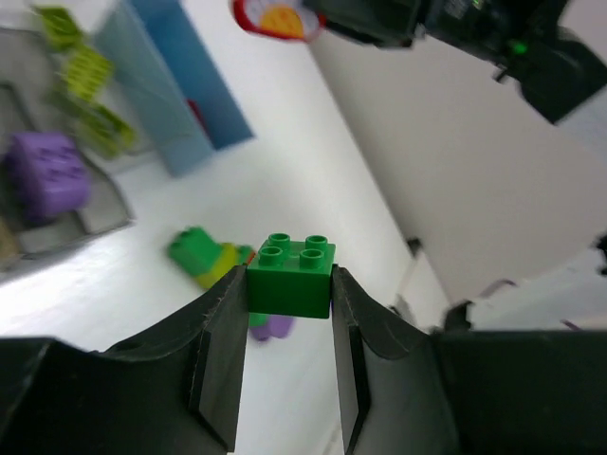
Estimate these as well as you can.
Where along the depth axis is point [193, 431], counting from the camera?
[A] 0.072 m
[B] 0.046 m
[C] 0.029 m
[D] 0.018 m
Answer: [A]
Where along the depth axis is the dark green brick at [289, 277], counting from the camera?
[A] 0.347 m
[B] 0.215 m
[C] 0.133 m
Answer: [C]
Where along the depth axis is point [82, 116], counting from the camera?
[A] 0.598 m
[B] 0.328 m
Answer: [B]
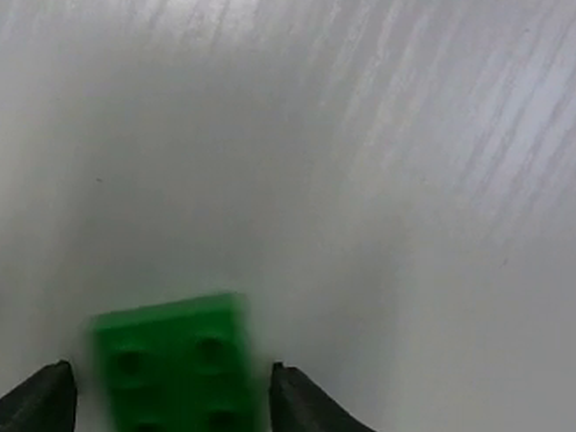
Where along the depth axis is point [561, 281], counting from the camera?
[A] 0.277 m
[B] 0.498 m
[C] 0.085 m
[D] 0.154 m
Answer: [D]
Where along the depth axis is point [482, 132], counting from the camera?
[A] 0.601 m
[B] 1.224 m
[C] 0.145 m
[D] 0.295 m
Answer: [C]
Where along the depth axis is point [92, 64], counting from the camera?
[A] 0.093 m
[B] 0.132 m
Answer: [B]
